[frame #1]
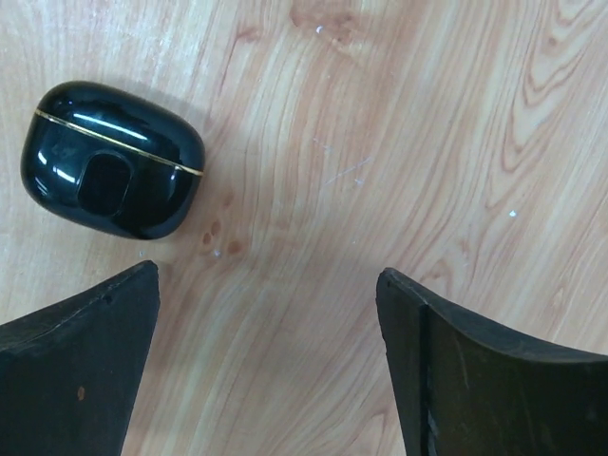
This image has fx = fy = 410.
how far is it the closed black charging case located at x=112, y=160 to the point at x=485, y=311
17.7 cm.
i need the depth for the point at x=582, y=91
18.7 cm.
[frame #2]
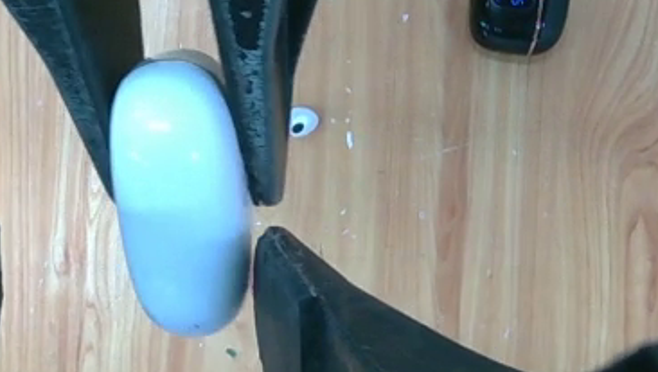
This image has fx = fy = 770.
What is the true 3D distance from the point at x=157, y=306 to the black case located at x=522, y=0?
31.1 cm.
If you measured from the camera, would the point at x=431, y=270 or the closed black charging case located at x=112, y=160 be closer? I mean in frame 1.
The closed black charging case located at x=112, y=160.
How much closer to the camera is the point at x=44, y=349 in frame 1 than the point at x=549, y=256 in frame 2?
35.6 cm.
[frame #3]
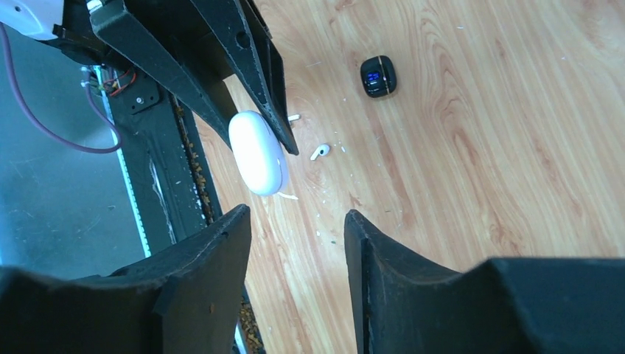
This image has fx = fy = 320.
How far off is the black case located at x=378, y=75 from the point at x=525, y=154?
20.9 cm.
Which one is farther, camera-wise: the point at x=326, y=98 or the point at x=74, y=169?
The point at x=74, y=169.
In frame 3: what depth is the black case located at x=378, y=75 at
41.6 cm.
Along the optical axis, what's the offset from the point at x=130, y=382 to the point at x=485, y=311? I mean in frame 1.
8.1 cm.
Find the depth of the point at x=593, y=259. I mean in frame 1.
21.1 cm.
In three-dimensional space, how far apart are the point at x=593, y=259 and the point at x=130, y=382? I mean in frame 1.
22.0 cm.
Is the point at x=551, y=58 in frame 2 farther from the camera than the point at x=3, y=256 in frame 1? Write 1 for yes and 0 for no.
1
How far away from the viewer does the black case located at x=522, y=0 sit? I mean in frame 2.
40.0 cm.
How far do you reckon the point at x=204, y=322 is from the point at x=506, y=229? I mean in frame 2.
31.2 cm.
